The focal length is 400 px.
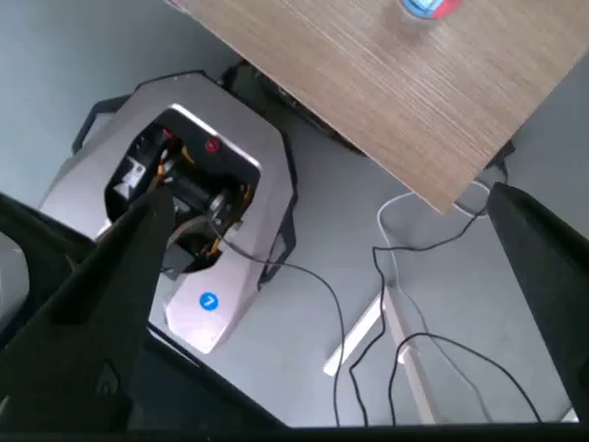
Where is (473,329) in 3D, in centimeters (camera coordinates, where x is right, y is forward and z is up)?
(53.0, 118.2, -32.3)

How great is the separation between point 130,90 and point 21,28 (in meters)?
0.362

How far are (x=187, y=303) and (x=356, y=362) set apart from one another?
56.0cm

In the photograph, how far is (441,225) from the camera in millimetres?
1132

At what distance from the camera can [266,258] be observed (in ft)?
3.423

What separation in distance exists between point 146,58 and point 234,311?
750mm

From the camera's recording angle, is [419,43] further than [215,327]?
No

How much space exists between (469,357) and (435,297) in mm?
221

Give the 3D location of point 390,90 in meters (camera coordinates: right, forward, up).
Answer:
(0.094, 0.390, 0.128)

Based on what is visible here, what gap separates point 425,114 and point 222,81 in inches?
32.73

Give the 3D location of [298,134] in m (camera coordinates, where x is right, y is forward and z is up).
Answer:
(0.012, 1.121, 0.243)

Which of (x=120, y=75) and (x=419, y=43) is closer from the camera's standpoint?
(x=419, y=43)

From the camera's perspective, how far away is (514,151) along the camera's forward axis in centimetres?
107.6

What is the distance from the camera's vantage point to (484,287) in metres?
1.155

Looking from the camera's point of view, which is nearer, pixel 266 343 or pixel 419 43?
pixel 419 43

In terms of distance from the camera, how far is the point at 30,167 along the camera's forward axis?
4.025 ft

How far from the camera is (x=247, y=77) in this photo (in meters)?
1.113

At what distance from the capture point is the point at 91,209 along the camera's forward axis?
995mm

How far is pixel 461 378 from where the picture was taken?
1.210 meters

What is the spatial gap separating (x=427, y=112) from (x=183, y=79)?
71.2cm

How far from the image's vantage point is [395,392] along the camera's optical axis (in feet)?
4.096
